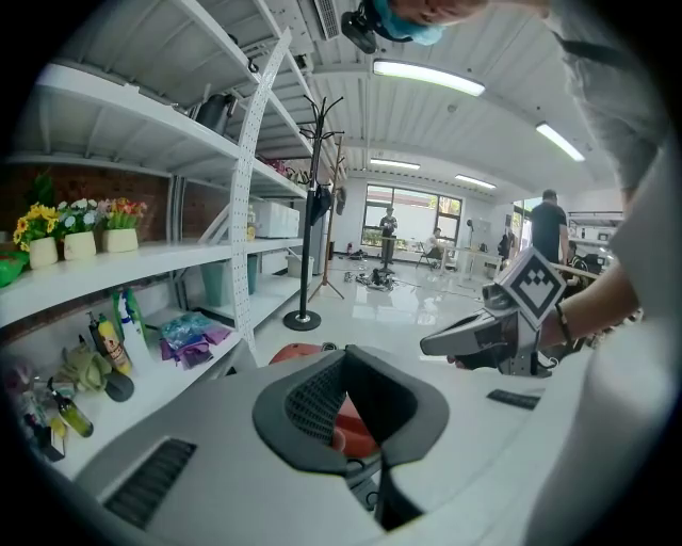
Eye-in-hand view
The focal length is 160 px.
Find the depth of the spot at (285, 147).
The spot at (285, 147) sits about 3.9 feet away.
Guess how far the spot at (419, 284) is from the lens.
That's 8.8 feet.
closer one? the spot at (253, 249) / the spot at (416, 306)
The spot at (253, 249) is closest.
Give the 3D distance separating the spot at (374, 204) and the spot at (253, 249).
My estimate is 15.5 feet.
Which is closer to the camera if you compare the spot at (262, 363) and the spot at (405, 236)?
The spot at (262, 363) is nearer.
The spot at (374, 204) — depth?
15.7 feet or so.
how far is the spot at (285, 147) from the spot at (405, 236) in real life
About 14.7 feet, straight-line.
Estimate, in the real 3D scene, the distance from the spot at (419, 284) to the spot at (262, 363).
Straight line: 8.7 feet.
